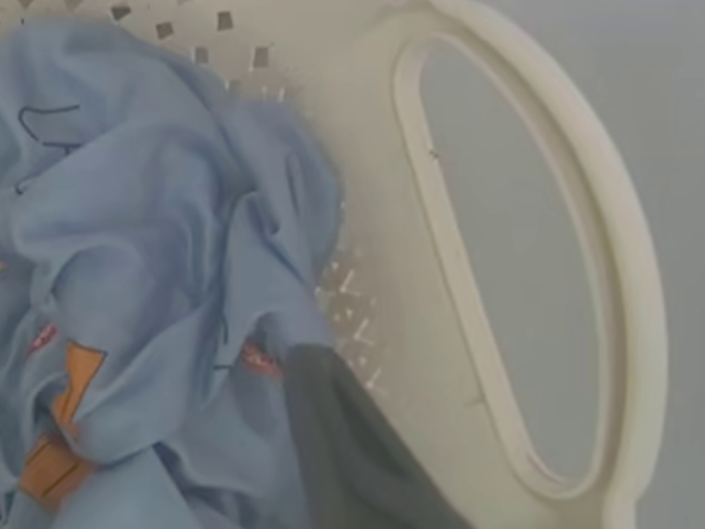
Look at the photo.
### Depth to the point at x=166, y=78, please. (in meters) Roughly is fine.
The depth of the point at x=166, y=78 is 0.19 meters.

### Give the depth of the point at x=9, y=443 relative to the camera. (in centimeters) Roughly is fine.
The depth of the point at x=9, y=443 is 17 centimeters.

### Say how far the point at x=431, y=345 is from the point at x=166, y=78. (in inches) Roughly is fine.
The estimated distance from the point at x=166, y=78 to the point at x=431, y=345 is 3 inches.

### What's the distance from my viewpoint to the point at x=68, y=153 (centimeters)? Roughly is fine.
In camera coordinates, the point at x=68, y=153 has a depth of 18 centimeters.

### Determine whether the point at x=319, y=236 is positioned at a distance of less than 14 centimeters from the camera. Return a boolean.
false

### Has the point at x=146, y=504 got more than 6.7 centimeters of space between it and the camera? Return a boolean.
true

